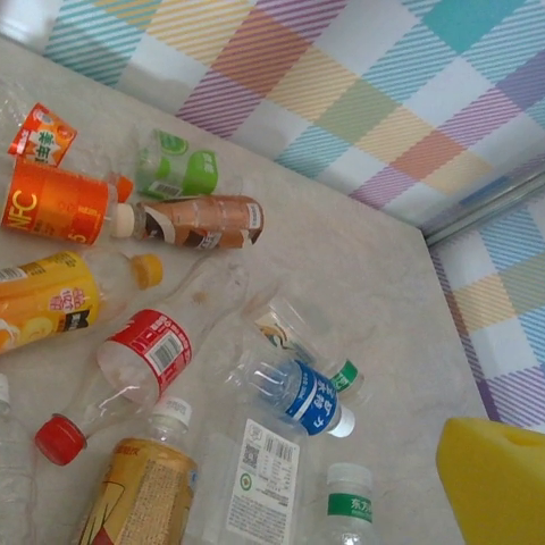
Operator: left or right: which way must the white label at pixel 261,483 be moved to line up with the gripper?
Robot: left
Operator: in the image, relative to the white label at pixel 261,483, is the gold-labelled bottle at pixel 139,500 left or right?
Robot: left
